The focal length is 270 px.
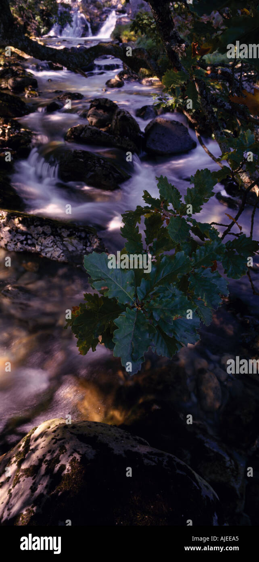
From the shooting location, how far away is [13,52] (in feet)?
58.2

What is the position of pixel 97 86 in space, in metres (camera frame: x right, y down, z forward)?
(-1.80, -11.02, 15.40)

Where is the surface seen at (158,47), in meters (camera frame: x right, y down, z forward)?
(1.32, -10.50, 12.20)

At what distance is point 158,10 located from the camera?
2.62 meters

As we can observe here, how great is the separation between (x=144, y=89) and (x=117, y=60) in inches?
309

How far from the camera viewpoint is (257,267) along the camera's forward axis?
554cm

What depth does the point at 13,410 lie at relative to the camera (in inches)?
128

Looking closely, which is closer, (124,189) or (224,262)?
(224,262)

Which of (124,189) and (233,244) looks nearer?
(233,244)

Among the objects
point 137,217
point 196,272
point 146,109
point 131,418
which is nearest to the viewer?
point 196,272

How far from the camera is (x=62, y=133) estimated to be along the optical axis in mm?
9555

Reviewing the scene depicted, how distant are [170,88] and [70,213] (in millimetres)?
4849

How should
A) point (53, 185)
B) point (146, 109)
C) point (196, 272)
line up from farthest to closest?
point (146, 109) → point (53, 185) → point (196, 272)

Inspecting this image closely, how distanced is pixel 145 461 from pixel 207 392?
138 cm

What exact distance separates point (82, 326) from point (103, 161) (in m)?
7.39

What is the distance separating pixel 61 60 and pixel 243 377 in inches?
256

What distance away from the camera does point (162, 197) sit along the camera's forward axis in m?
1.44

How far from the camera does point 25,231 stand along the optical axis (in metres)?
5.19

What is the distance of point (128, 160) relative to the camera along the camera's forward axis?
8602 mm

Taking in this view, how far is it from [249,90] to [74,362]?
458 inches

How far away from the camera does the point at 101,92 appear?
47.1 ft

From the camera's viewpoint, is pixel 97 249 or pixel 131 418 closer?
pixel 131 418

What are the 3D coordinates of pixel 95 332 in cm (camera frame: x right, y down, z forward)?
(-14, 21, 110)
